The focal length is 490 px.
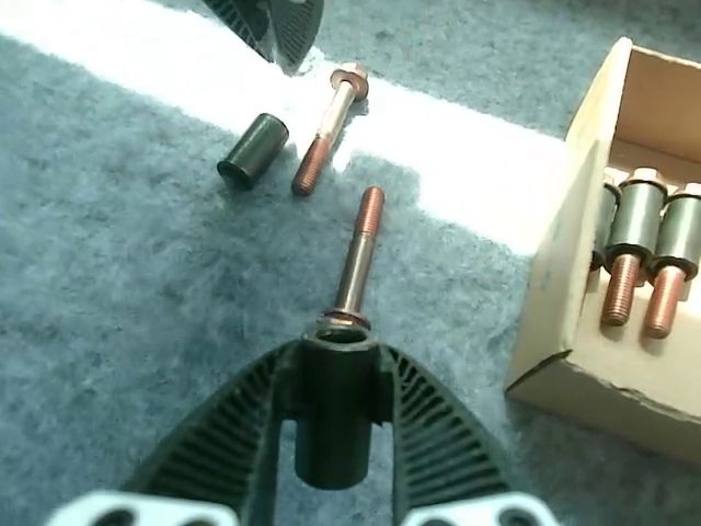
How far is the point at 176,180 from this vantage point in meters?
0.219

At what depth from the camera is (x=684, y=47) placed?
293 mm

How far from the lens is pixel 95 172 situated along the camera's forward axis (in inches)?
8.58

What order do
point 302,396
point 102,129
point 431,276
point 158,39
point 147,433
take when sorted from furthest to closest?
point 158,39, point 102,129, point 431,276, point 147,433, point 302,396

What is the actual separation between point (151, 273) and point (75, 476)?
2.95 inches

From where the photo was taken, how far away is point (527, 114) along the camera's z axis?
0.255m

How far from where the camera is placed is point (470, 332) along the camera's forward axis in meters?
0.193

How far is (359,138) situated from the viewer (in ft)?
0.782

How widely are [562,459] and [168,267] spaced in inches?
6.42

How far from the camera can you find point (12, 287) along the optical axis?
0.189 meters

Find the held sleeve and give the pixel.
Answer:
[331,416]

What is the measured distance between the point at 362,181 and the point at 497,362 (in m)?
0.099

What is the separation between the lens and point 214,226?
0.684ft

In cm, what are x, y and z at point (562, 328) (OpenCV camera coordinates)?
(5.7, 1.9, 14.2)

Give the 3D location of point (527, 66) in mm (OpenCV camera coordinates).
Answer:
(91, -109, 274)

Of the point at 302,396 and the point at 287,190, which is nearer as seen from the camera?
the point at 302,396

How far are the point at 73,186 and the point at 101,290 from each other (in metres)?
0.055

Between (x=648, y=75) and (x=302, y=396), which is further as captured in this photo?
(x=648, y=75)
